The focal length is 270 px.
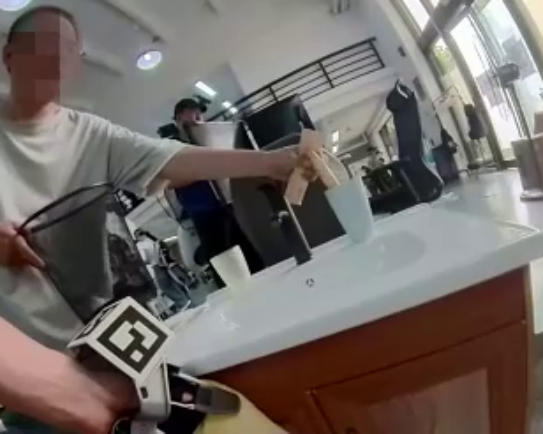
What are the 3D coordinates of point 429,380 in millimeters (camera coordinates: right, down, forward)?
(195, 185, 247)

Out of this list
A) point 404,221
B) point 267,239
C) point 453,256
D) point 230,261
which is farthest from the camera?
point 267,239

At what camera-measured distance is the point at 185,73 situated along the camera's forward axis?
6.083 meters

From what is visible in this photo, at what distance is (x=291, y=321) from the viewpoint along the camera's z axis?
27.5cm

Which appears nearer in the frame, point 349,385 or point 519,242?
point 519,242

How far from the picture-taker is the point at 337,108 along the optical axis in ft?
19.345

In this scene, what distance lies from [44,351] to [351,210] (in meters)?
0.528

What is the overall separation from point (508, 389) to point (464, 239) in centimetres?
21.2

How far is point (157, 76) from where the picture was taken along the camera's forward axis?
607.4cm

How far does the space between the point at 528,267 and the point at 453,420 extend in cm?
23.2

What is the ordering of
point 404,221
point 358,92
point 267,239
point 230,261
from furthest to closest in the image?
point 358,92 > point 267,239 > point 230,261 > point 404,221

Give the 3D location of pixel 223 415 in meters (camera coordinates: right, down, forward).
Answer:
(-0.063, 0.229, 0.252)

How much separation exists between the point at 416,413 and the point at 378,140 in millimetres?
6348

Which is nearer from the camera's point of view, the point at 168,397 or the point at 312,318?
the point at 168,397

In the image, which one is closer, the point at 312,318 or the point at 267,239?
the point at 312,318

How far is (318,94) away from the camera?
5.968m

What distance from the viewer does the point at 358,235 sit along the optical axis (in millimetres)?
538

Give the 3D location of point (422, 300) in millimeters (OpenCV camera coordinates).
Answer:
(149, 74, 228)

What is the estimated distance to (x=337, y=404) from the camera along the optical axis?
272 mm

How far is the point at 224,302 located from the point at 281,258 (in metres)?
0.486

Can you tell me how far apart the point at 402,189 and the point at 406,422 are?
1.671 metres

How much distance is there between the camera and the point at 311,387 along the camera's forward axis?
0.277 metres

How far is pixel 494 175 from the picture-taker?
3392mm
